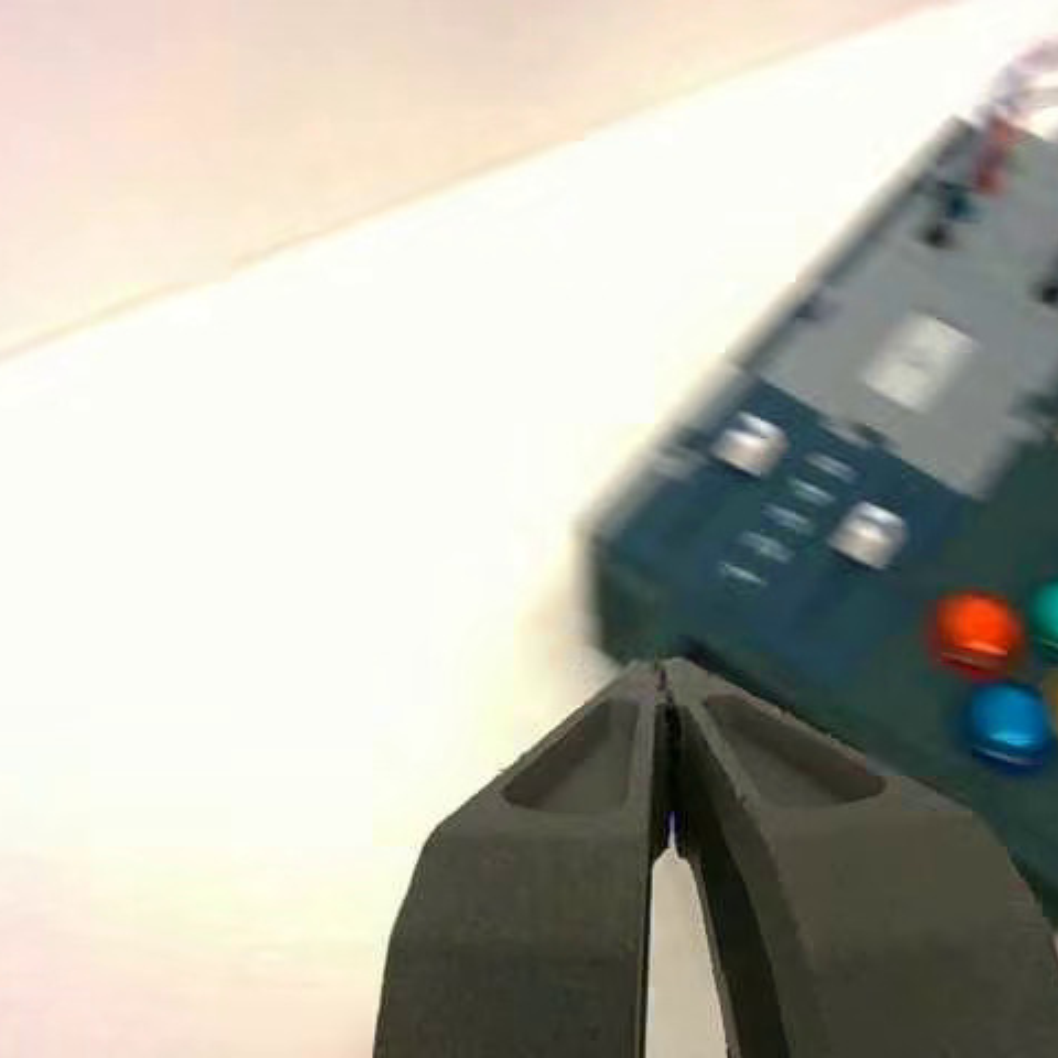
### I'm curious how wide the red button is. [centimetres] Tell me briefly.
2.9cm, roughly.

### Depth reading at the red button in centimetres? Tell me briefly.
Approximately 32.7cm.

